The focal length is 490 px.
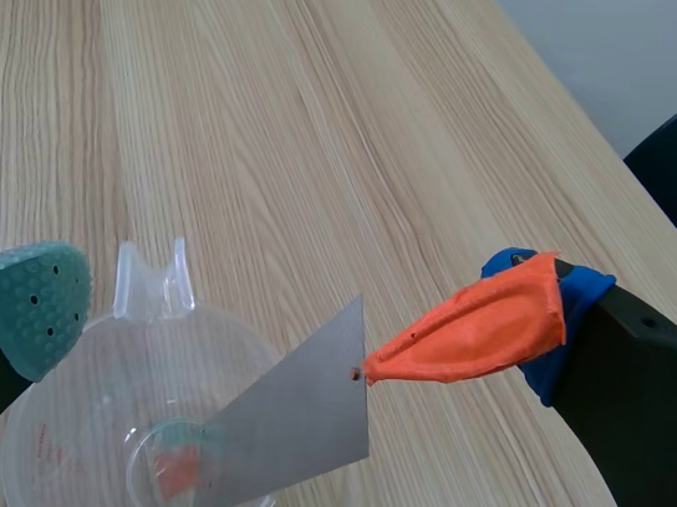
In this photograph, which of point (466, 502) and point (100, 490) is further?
point (466, 502)

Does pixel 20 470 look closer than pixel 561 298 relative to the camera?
No

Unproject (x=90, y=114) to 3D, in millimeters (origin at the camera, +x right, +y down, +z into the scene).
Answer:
(-180, -101, 347)

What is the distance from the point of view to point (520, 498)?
0.828 feet

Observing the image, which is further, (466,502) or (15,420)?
(466,502)

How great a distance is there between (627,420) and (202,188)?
29.5 cm

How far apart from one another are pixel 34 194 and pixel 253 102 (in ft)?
0.558

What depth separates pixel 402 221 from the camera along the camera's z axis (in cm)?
34.2

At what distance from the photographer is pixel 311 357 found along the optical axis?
5.89 inches

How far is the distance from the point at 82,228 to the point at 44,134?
87mm

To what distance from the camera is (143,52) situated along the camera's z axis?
0.394m

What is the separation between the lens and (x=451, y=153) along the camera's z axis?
0.389 meters

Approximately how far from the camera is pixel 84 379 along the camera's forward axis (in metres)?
0.186

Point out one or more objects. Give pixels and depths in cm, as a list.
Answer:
- grey metal strip [289,434]: 14.7 cm
- cup [52,455]: 17.5 cm

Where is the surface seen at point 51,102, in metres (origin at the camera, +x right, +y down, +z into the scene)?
(-0.209, -0.110, 0.347)

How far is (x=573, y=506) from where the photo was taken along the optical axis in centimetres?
25.5

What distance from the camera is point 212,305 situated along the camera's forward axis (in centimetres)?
28.4

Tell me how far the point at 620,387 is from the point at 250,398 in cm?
14.1
